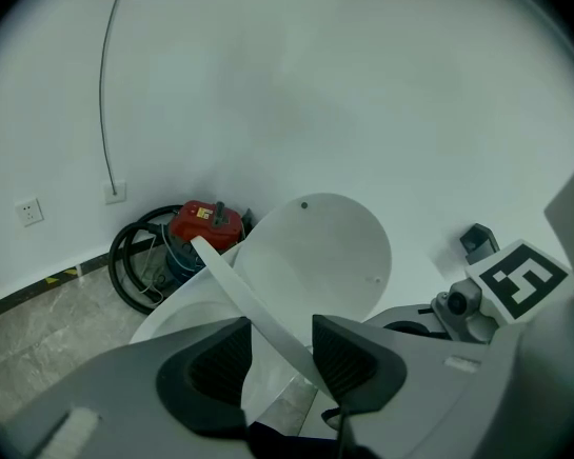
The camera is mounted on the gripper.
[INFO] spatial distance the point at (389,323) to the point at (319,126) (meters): 0.729
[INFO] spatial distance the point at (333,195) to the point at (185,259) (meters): 0.576
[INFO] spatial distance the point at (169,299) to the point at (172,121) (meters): 0.587
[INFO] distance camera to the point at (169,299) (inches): 12.7
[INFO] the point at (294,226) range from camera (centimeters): 40.1
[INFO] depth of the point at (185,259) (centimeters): 55.6
